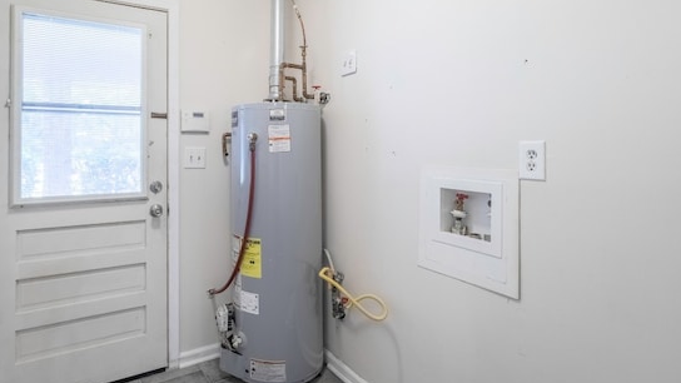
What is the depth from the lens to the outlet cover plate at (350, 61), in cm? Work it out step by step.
Edge pixels: (349, 51), (349, 75)
True size across the line of sight ≈ 13.3 cm
Size in pixels = 75 - 51 = 24 px
Focal length ≈ 360 px
Depth = focal length · true size / size in pixels = 360 · 13.3 / 24 = 199.5 cm
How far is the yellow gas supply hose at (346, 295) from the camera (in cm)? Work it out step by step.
Edge pixels: (318, 275), (387, 317)
True size across the line of sight ≈ 39.9 cm
Size in pixels = √((387 - 318)² + (317 - 275)²) = 81 px
Depth = focal length · true size / size in pixels = 360 · 39.9 / 81 = 177.3 cm
